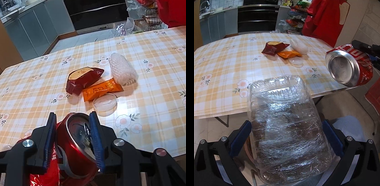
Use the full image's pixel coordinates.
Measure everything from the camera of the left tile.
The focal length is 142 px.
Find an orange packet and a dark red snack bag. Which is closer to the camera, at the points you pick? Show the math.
Orange packet: pixel (101, 92), depth ≈ 39.1 cm
Dark red snack bag: pixel (84, 79), depth ≈ 44.5 cm
Depths: 39.1 < 44.5
Closer to the camera: orange packet
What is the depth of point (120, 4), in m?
1.762
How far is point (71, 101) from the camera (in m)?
0.441
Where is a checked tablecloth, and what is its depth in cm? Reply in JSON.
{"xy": [176, 77], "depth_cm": 34.5}
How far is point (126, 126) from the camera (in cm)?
30.6
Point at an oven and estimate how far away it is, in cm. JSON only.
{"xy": [95, 6], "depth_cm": 189.4}
